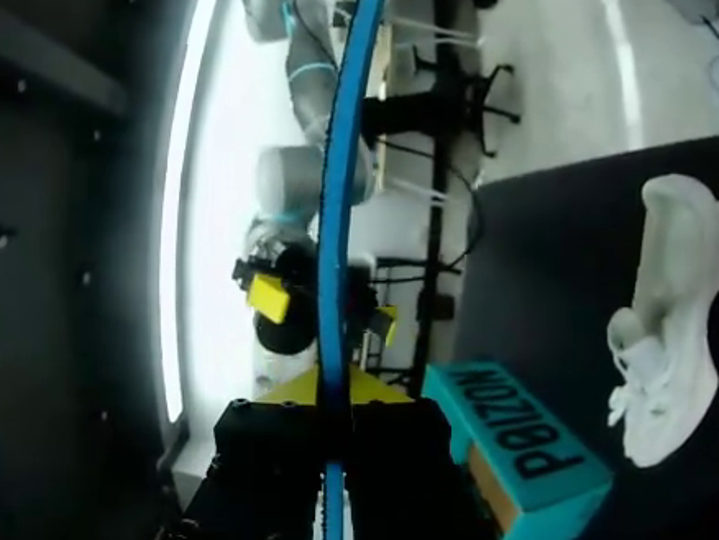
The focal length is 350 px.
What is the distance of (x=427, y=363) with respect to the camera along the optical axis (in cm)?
341.5

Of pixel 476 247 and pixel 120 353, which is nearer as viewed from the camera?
pixel 476 247

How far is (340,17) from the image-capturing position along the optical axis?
244.4cm

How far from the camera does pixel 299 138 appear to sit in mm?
2992

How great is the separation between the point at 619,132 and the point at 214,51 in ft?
11.586

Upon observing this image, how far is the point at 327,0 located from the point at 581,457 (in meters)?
3.900

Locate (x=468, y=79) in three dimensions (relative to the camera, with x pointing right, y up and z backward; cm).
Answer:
(75.3, 124.4, -198.0)

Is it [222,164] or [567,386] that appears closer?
[567,386]

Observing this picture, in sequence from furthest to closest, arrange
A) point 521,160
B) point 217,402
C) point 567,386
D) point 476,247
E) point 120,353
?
point 217,402 → point 120,353 → point 521,160 → point 476,247 → point 567,386

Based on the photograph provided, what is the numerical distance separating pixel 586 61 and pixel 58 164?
11.757 ft

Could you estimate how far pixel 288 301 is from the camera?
22.9 centimetres

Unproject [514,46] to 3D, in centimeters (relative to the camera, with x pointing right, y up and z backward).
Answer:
(104.5, 140.8, -174.5)

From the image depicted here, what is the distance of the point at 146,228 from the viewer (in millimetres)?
2740

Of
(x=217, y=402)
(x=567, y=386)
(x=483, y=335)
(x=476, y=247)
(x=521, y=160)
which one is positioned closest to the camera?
(x=567, y=386)

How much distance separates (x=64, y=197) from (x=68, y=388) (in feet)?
5.624

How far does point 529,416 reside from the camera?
0.466 metres

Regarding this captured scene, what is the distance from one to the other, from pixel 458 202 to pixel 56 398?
157.18 inches

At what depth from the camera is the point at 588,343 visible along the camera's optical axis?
413mm

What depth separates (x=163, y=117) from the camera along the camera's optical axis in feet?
7.853

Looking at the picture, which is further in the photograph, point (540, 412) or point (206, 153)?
point (206, 153)

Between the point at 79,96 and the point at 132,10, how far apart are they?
1.485m

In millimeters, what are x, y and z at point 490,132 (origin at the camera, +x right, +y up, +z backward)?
(947, 956, -2208)

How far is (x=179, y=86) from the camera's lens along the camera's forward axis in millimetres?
2348
